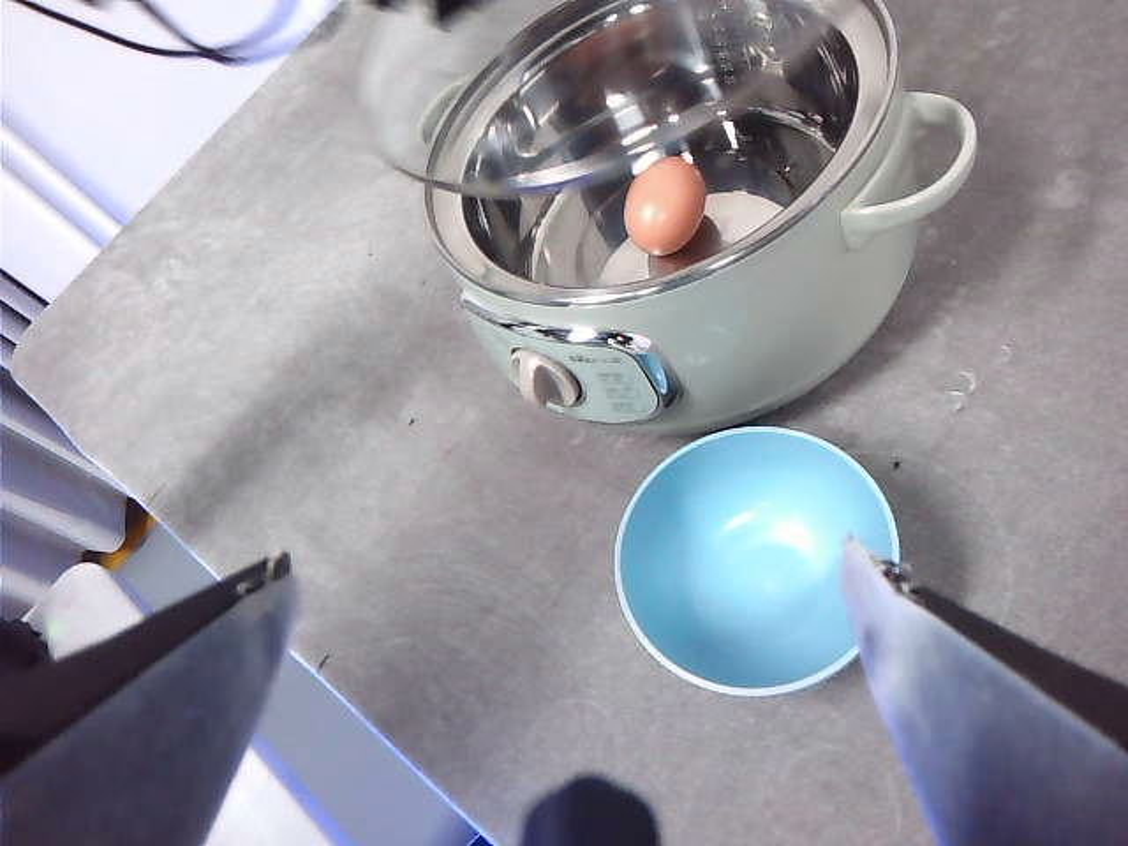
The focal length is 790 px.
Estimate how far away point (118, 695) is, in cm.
8.5
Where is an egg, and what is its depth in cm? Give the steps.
Location: (663, 210)
Endpoints: (665, 157), (665, 254)
Span in the image = 254 − 157 = 97 px
True span ≈ 5.2 cm
Distance from the camera = focal length × true span / span in the image = 790 × 5.2 / 97 = 42.4 cm
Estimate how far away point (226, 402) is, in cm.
60.7
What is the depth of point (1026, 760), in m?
0.090
